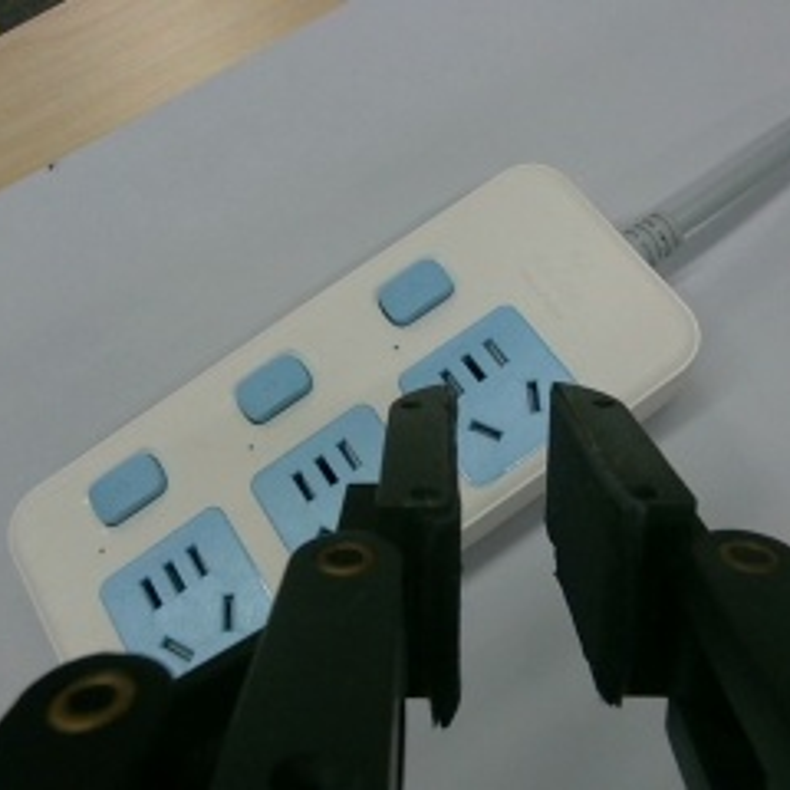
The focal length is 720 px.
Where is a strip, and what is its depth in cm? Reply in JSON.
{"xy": [357, 409], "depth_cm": 17.1}
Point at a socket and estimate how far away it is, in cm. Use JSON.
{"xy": [488, 386], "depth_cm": 16.9}
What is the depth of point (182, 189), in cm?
23.7
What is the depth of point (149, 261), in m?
0.229
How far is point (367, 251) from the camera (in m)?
0.221
